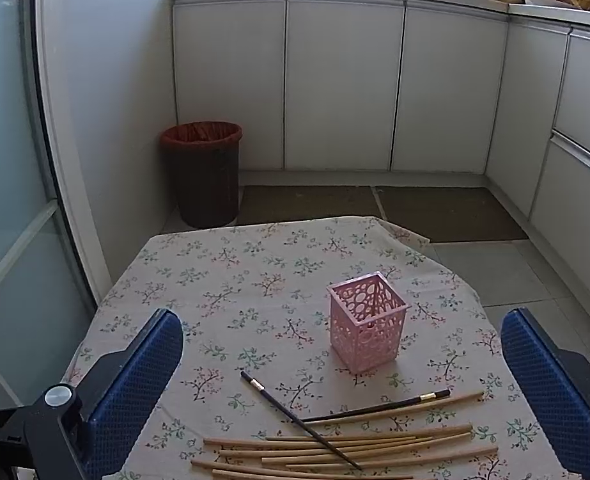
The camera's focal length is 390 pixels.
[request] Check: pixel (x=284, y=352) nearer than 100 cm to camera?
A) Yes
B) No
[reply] A
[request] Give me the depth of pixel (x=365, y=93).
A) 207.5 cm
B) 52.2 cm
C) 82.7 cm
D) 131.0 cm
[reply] D
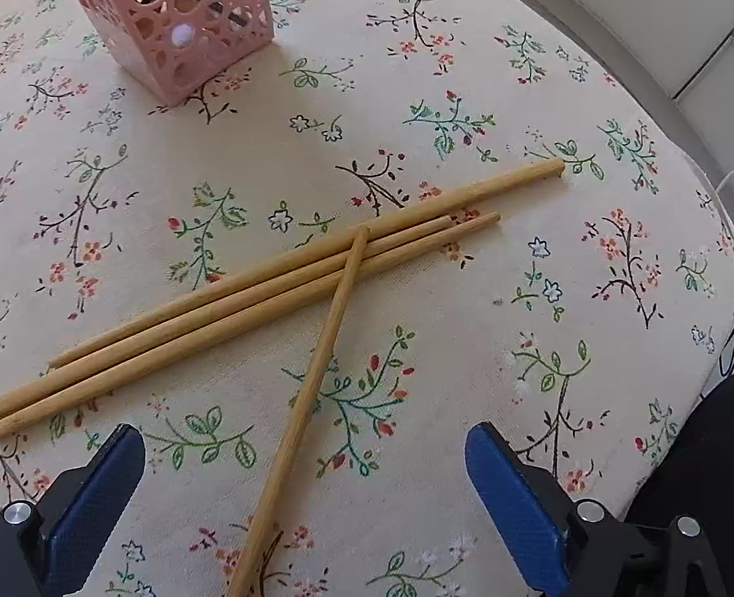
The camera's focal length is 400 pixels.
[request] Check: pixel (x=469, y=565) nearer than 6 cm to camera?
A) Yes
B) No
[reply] B
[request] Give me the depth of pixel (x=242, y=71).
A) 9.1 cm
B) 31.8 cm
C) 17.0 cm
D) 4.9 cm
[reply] C
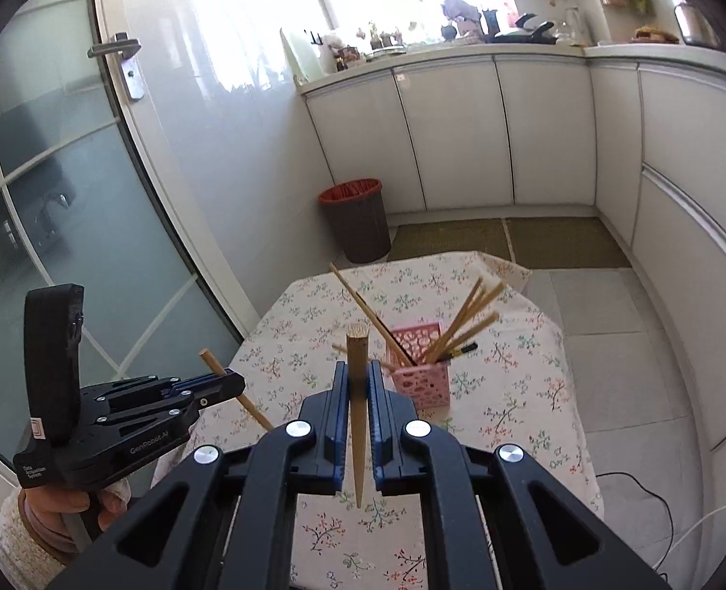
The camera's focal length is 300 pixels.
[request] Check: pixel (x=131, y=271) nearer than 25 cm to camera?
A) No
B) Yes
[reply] A
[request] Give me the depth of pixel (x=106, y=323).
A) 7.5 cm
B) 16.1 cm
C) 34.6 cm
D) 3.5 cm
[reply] C
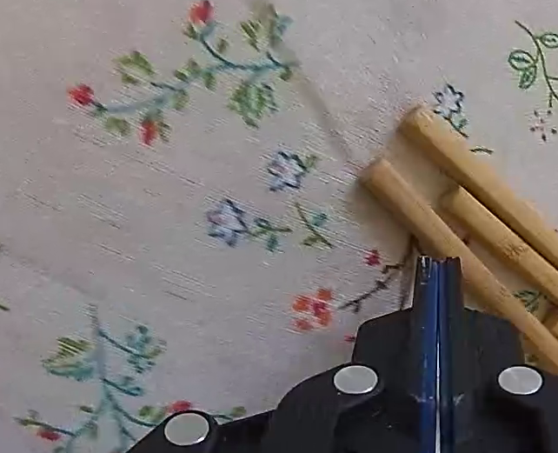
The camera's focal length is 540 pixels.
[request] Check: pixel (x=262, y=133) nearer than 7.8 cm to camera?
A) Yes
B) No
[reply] B
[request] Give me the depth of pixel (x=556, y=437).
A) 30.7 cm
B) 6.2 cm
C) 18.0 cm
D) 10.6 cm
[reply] B
